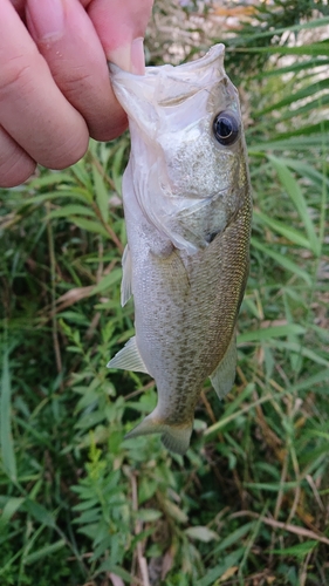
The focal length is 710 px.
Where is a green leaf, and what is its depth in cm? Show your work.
Pixel: (296, 200)
Opposite edges: (272, 155), (319, 253)
Size in pixels = √((319 − 272)² + (253 − 155)²) = 109 px
Actual size ≈ 9.0 cm
Distance from the camera = focal length × actual size ÷ size in pixels = 710 × 9.0 ÷ 109 = 58.6 cm
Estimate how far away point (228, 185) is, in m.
0.460
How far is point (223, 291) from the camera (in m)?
0.478
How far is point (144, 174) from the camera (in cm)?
45.6
